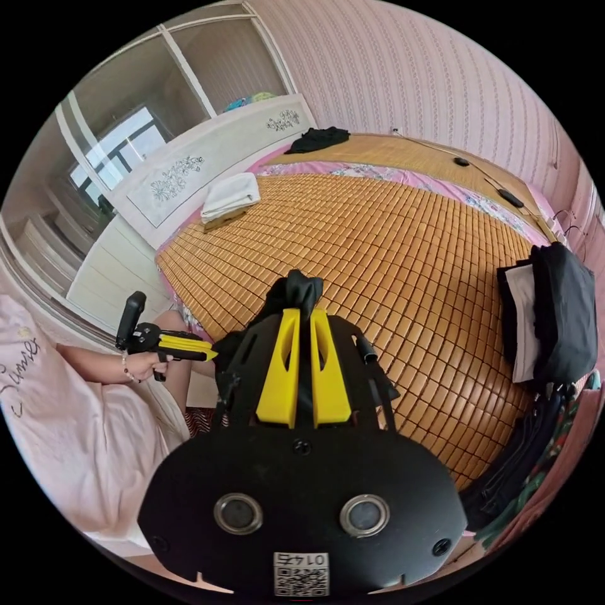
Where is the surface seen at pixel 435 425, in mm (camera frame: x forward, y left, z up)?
(202, -211, -188)

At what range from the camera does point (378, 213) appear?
0.455 m

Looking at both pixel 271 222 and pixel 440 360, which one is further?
pixel 271 222

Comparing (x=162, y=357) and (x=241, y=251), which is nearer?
(x=162, y=357)

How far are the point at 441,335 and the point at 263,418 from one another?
33.6 centimetres

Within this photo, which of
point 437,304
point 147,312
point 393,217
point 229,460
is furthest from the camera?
point 147,312

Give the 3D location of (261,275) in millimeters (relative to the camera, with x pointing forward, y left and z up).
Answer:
(455, 114, 90)

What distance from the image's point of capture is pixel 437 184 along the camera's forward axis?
0.471m

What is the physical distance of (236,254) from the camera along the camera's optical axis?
53.3 centimetres

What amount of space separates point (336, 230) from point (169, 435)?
2.155ft

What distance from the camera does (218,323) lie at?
0.421 meters

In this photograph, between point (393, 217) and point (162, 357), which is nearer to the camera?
point (162, 357)

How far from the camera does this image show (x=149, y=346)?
0.764 feet

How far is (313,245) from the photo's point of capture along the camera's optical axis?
465 millimetres

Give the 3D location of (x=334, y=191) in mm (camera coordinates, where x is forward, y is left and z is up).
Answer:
(582, -114, 446)

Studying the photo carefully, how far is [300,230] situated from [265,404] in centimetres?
52.6

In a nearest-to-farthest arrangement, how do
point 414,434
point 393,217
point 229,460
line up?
point 229,460
point 414,434
point 393,217

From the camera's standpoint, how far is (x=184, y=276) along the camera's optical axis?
582mm

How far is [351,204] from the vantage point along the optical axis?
510 millimetres

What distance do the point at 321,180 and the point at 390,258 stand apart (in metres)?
0.534

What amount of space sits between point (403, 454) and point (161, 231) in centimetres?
137.2

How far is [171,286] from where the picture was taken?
1.942ft

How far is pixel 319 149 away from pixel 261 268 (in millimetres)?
1145
